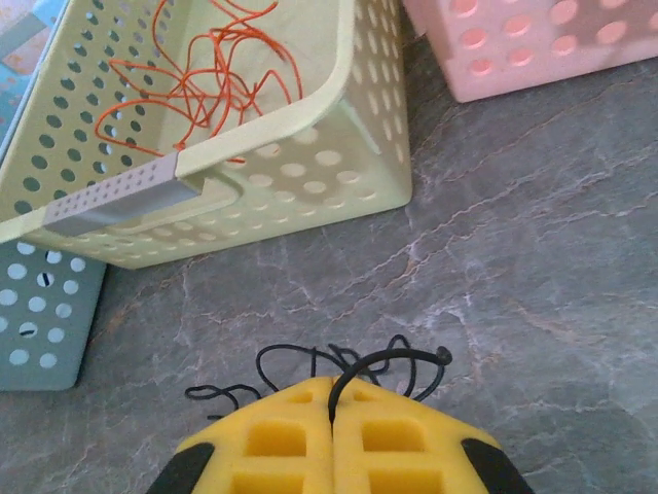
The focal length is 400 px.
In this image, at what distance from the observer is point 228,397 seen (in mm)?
189

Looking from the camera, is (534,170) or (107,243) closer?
(534,170)

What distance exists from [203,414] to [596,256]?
181 mm

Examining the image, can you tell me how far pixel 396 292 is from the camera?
0.168 metres

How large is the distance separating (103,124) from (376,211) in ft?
0.660

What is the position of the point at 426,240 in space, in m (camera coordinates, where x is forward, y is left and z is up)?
(0.170, -0.039, 0.001)

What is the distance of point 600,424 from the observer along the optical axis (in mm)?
120

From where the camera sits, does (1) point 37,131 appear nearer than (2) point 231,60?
Yes

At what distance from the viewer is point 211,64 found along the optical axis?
305 millimetres

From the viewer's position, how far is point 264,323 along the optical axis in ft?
0.640

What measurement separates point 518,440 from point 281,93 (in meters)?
0.219

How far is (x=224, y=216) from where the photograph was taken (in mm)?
182

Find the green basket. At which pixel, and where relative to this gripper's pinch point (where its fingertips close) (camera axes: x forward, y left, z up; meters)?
(309, 175), offset (0.056, 0.009, 0.060)

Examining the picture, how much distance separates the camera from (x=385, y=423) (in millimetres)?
72

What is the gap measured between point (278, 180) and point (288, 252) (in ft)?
0.196

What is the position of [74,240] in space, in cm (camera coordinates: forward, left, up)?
(20.7, 13.4, 0.2)

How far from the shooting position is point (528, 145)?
163mm

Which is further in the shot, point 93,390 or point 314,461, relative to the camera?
point 93,390
